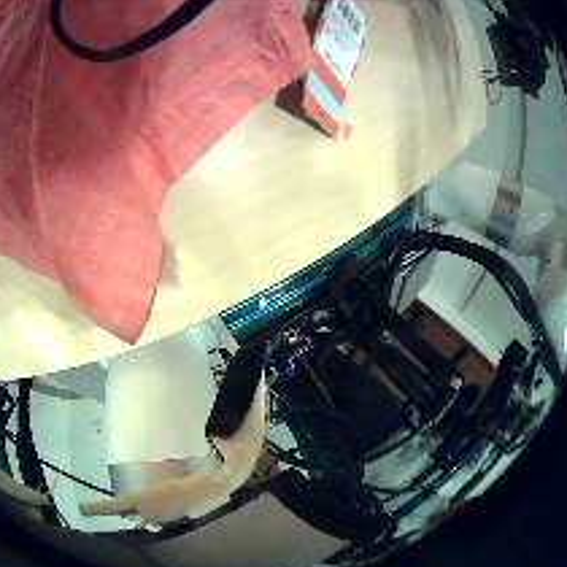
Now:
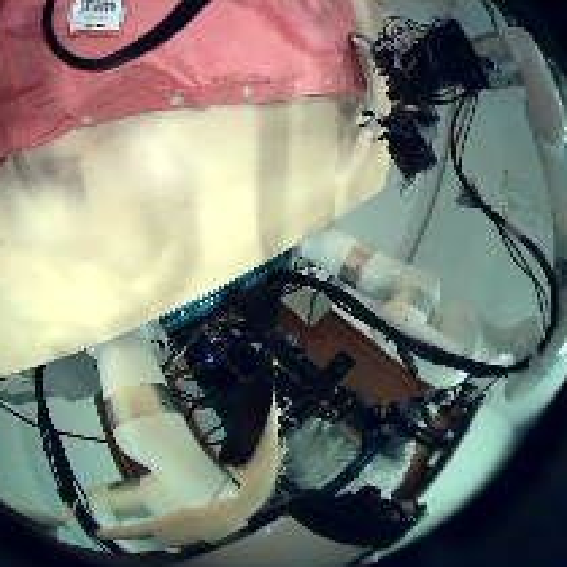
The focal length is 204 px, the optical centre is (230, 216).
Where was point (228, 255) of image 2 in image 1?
[361, 170]
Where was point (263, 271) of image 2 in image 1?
[379, 233]
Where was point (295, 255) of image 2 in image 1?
[420, 208]
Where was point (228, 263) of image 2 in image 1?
[360, 190]
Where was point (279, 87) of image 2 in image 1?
out of view
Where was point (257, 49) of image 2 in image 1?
out of view
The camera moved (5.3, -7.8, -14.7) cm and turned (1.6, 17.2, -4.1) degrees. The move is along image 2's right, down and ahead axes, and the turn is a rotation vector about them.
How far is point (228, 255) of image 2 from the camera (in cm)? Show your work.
Same point in image 1: (361, 170)
Lens distortion: too large to triangulate
Depth ≈ 28.9 cm
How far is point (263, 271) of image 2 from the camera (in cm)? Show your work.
Same point in image 1: (379, 233)
Lens distortion: too large to triangulate
Depth ≈ 44.2 cm
